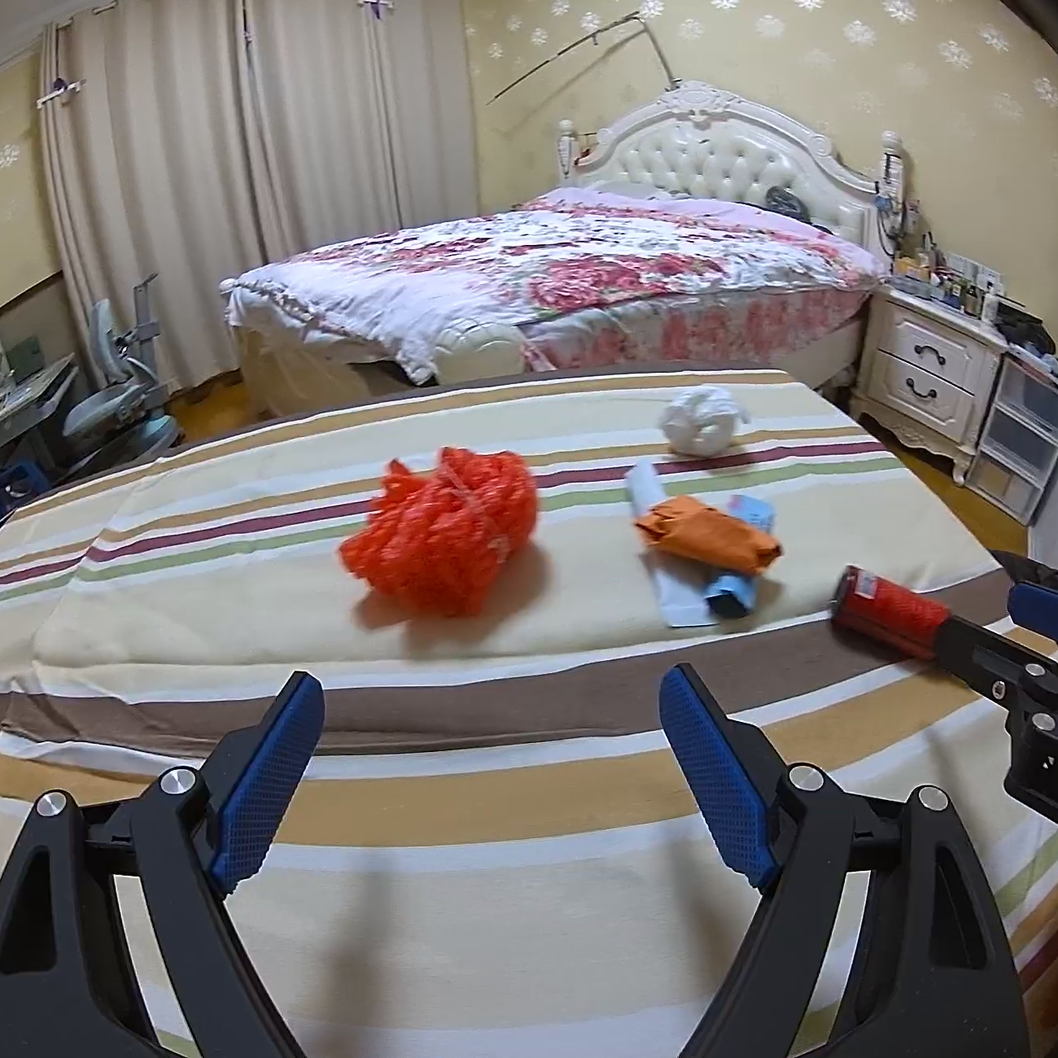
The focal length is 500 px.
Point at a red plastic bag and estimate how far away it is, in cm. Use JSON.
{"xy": [440, 534], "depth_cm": 17.2}
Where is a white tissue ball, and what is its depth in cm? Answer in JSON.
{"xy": [702, 420], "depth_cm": 24.4}
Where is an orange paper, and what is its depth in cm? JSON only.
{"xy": [684, 526], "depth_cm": 18.2}
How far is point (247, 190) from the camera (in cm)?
182.1
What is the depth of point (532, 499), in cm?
19.4
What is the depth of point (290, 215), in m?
2.046
